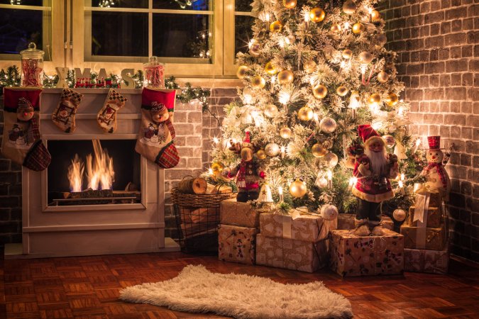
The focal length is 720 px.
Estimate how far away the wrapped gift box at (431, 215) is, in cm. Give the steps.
Endpoints: (406, 219), (442, 222)
Physical size ~ 25.2 cm
Size in the image = sqrt((442 - 406)**2 + (222 - 219)**2) = 36 px
Depth = focal length * physical size / size in the image = 720 * 25.2 / 36 = 504.0 cm
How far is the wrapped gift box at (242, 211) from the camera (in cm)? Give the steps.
Endpoints: (219, 213), (259, 213)
Physical size ~ 28.7 cm
Size in the image = 259 - 219 = 40 px
Depth = focal length * physical size / size in the image = 720 * 28.7 / 40 = 516.6 cm
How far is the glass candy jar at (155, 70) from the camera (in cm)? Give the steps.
Endpoints: (153, 56), (154, 88)
Physical size ~ 24.7 cm
Size in the image = sqrt((154 - 153)**2 + (88 - 56)**2) = 32 px
Depth = focal length * physical size / size in the image = 720 * 24.7 / 32 = 555.8 cm
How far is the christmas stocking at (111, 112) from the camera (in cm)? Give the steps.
Endpoints: (118, 91), (103, 130)
Physical size ~ 30.5 cm
Size in the image = sqrt((118 - 103)**2 + (130 - 91)**2) = 42 px
Depth = focal length * physical size / size in the image = 720 * 30.5 / 42 = 522.9 cm
